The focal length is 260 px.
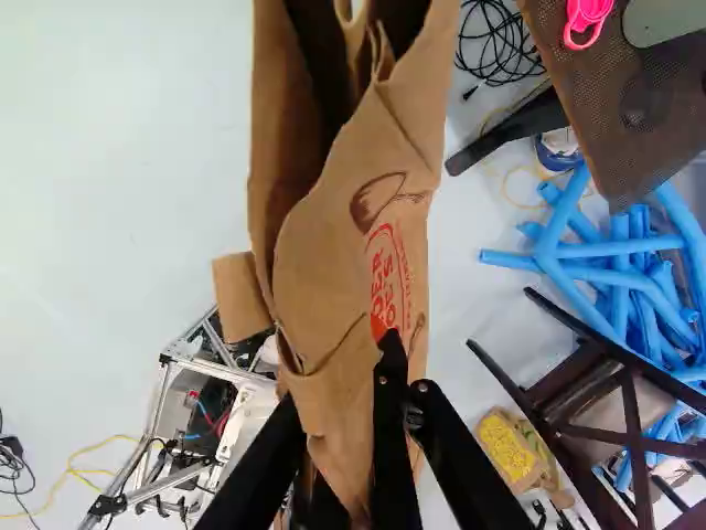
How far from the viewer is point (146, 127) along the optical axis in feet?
2.944

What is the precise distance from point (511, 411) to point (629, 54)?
1586 millimetres

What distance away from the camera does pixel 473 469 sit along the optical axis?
0.294 feet

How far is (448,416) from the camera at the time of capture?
10.9cm

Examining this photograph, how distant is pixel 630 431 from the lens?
2.036ft

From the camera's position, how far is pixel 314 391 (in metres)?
0.095

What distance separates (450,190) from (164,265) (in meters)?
1.187

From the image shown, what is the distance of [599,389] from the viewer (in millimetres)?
780

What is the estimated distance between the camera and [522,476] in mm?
1189

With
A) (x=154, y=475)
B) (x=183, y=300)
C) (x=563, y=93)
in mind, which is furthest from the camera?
(x=183, y=300)

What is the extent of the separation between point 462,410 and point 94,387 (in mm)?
1837

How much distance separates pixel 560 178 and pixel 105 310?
1942mm

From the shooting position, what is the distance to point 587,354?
33.75 inches

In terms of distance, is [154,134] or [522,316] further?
[522,316]

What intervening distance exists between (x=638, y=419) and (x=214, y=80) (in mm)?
1577

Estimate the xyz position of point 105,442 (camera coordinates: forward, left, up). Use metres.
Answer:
(1.328, 1.347, -0.864)

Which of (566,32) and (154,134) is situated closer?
(566,32)

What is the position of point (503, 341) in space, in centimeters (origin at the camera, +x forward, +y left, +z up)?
(128.7, -68.8, -31.9)

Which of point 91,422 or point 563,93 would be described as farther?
point 91,422

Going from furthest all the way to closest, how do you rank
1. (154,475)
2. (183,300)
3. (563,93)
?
(183,300)
(154,475)
(563,93)

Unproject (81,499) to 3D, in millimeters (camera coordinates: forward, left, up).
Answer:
(1449, 1663, -1312)

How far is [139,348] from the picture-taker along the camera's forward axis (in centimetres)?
116.8

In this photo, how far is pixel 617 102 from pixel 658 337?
4.235 feet
